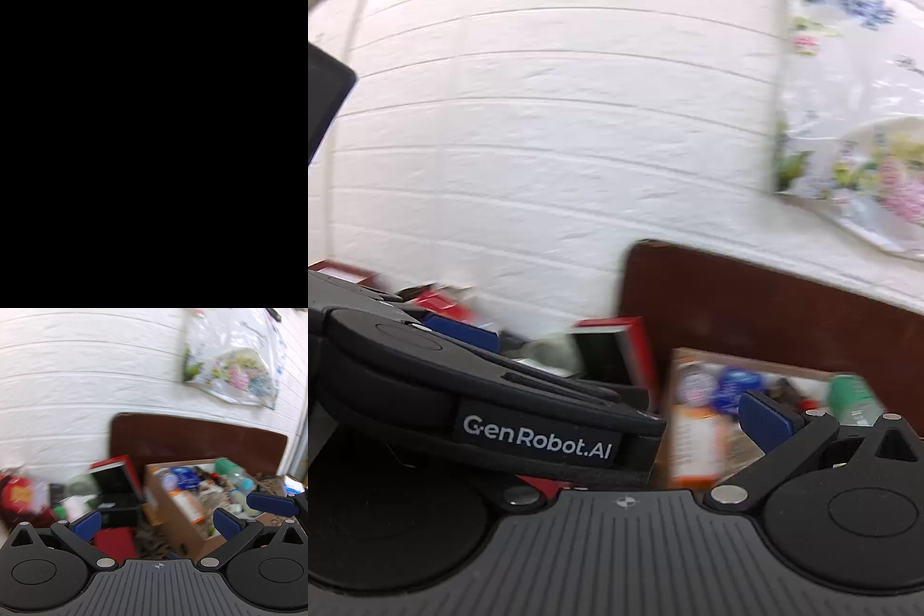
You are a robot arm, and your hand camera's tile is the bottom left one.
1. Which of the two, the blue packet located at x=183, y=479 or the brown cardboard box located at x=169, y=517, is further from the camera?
blue packet
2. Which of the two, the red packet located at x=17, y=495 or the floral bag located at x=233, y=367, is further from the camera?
floral bag
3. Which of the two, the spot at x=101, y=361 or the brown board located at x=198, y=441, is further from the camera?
brown board located at x=198, y=441
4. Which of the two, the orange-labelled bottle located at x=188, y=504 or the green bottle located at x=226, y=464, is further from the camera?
green bottle
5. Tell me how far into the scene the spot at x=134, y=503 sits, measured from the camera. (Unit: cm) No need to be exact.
38
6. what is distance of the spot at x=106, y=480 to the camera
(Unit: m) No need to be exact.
0.42
